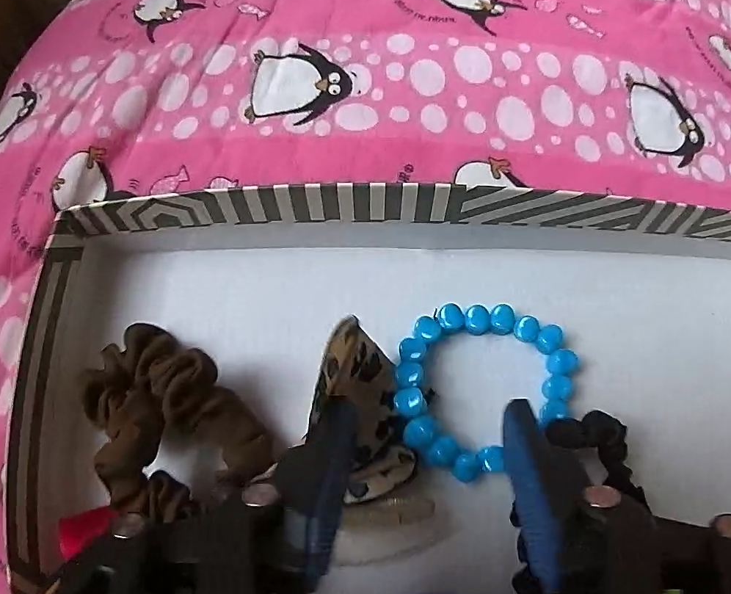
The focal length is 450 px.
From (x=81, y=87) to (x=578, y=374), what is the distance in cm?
28.2

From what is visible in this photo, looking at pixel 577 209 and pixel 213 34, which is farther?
pixel 213 34

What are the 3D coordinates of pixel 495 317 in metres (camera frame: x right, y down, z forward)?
(0.044, 0.007, 0.149)

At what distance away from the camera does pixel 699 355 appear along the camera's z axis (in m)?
0.147

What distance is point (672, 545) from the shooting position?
0.058 metres

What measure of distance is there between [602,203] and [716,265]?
8.5cm

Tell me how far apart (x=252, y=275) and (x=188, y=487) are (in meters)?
0.078

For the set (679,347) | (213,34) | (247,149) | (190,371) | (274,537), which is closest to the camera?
(274,537)

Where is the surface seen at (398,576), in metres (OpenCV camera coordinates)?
(0.008, 0.087, 0.122)

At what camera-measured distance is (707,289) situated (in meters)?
0.158

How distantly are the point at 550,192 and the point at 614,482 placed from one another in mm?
99

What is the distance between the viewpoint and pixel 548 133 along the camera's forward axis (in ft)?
0.625

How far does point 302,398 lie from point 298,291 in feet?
0.125

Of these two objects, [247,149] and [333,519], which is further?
[247,149]

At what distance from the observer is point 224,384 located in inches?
5.84

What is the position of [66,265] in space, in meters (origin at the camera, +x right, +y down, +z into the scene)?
(-0.114, -0.012, 0.144)

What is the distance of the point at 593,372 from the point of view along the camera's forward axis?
146 millimetres

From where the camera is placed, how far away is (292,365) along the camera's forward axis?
15.1 cm

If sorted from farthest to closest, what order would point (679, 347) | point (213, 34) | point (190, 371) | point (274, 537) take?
point (213, 34) → point (679, 347) → point (190, 371) → point (274, 537)

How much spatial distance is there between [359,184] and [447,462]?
0.089 metres

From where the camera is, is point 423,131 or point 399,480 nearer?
point 399,480

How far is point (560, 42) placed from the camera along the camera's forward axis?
198 mm

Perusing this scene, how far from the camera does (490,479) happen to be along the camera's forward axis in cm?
13.4
